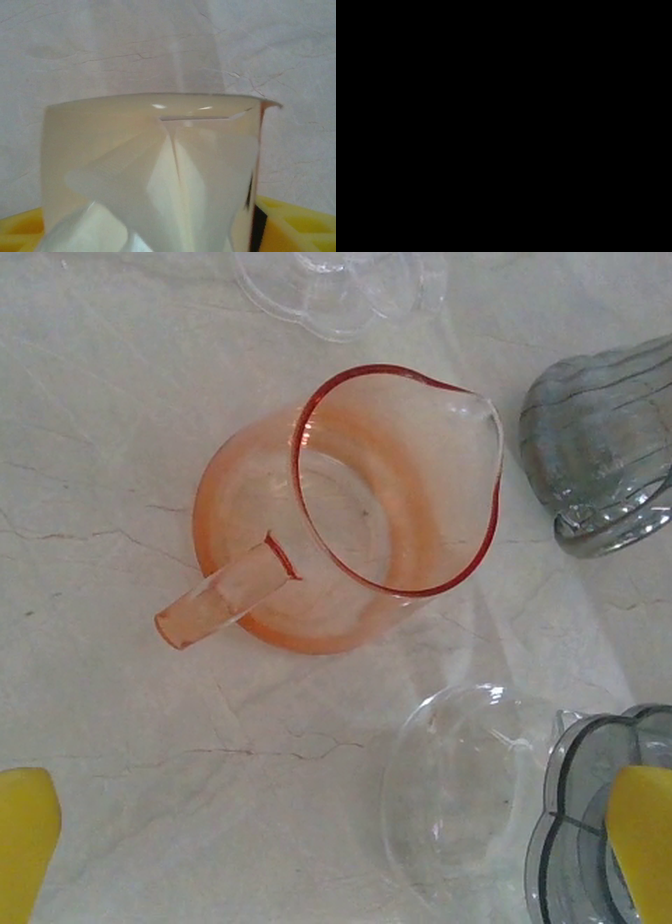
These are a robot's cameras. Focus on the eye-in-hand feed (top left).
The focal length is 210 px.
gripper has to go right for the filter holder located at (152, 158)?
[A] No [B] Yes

A

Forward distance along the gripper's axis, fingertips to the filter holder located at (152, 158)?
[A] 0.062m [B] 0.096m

A

